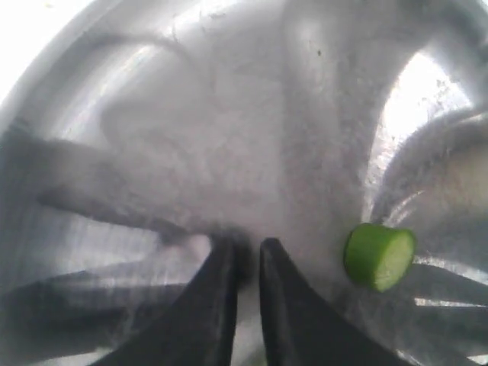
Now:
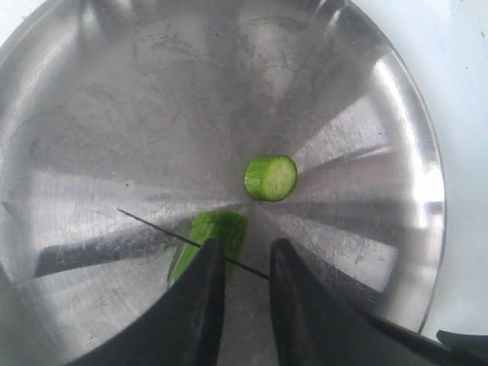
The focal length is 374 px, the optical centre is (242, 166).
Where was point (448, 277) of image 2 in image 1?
out of view
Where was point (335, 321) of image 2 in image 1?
on the gripper
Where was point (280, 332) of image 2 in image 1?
on the gripper
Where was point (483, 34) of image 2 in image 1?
out of view
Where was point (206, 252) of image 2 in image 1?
on the gripper
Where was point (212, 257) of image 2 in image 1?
on the gripper
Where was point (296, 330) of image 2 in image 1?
on the gripper
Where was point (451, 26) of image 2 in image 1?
out of view
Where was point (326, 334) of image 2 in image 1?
on the gripper
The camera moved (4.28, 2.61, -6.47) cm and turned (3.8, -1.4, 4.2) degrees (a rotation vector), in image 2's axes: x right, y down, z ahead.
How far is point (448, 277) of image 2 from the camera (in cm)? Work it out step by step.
Same point in image 1: out of view, so can't triangulate
Depth ~ 26.7 cm
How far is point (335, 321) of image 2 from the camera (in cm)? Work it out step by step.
Same point in image 1: it moves with the camera, so can't triangulate
Depth ~ 7.3 cm
